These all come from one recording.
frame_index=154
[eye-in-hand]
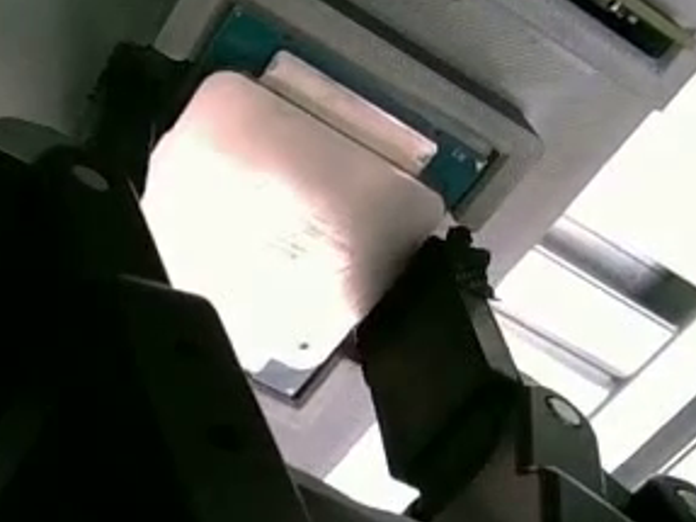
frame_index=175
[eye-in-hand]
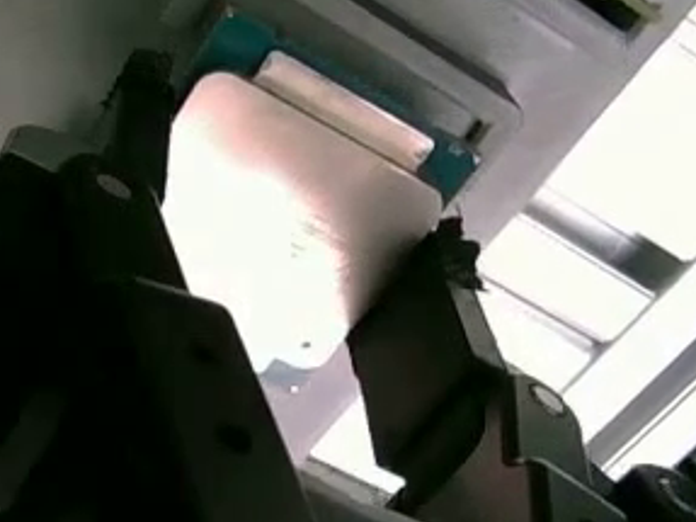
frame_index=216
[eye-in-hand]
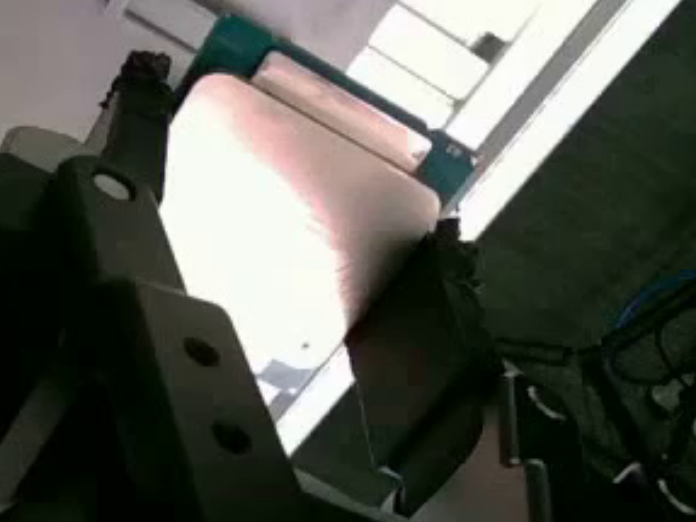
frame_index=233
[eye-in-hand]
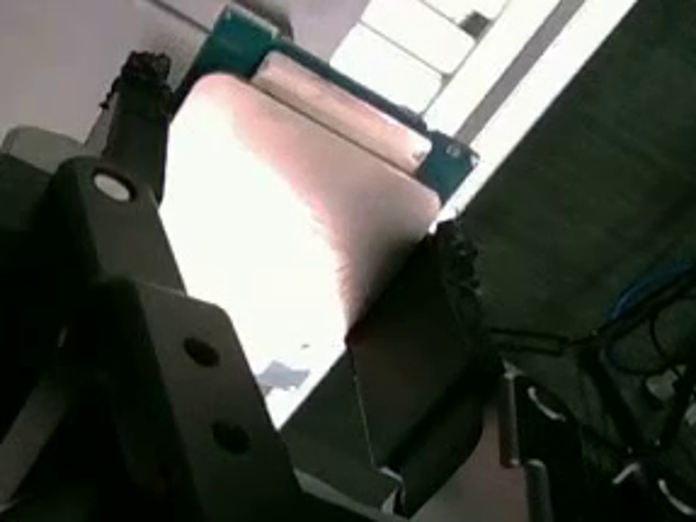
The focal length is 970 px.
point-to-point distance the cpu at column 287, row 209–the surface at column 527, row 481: 6.0 centimetres
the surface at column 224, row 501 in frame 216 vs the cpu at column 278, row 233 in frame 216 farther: the cpu at column 278, row 233 in frame 216
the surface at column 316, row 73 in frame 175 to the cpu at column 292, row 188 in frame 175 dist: 1.7 centimetres
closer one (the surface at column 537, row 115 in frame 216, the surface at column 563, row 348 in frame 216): the surface at column 537, row 115 in frame 216
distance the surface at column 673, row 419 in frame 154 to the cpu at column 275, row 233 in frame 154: 10.4 centimetres
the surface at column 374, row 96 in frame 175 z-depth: 14.2 centimetres
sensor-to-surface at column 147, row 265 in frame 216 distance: 9.5 centimetres
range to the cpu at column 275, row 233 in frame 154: 14.5 centimetres
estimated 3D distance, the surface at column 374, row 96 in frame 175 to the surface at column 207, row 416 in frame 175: 7.5 centimetres
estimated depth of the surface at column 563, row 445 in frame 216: 11.4 centimetres
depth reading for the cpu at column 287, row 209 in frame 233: 14.6 centimetres
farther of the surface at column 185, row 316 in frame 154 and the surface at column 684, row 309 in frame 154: the surface at column 684, row 309 in frame 154
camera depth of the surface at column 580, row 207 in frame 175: 19.2 centimetres
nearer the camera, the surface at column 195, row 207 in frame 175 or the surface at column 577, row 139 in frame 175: the surface at column 195, row 207 in frame 175
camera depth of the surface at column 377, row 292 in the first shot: 15.4 centimetres
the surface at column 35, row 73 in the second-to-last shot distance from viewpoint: 21.6 centimetres
